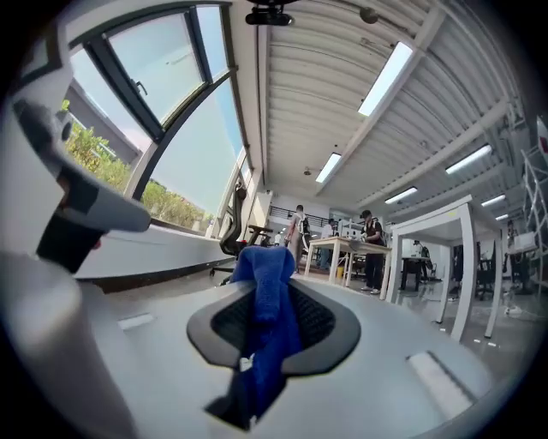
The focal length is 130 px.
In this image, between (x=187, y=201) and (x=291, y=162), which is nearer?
(x=187, y=201)

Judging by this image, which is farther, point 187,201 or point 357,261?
point 357,261

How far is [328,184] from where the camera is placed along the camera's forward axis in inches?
157.21

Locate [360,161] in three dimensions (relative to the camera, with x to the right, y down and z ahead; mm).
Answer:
(2023, -1320, 2682)

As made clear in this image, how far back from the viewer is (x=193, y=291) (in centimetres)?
75.9

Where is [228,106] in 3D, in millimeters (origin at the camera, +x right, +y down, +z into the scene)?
(-731, -1651, 1541)

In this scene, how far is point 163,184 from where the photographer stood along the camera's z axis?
92.2cm

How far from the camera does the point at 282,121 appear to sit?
221.9 cm

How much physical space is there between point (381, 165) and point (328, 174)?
1375 mm

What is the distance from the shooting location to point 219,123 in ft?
4.92

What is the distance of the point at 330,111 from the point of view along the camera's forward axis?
178.2cm

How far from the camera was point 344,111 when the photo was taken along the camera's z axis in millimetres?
1698

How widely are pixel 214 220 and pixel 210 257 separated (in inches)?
32.77

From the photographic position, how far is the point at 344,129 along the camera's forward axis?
202.4cm

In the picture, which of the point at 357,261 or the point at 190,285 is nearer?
the point at 190,285

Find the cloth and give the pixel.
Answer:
(267,288)

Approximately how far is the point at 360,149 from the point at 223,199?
3033mm

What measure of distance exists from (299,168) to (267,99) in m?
2.09
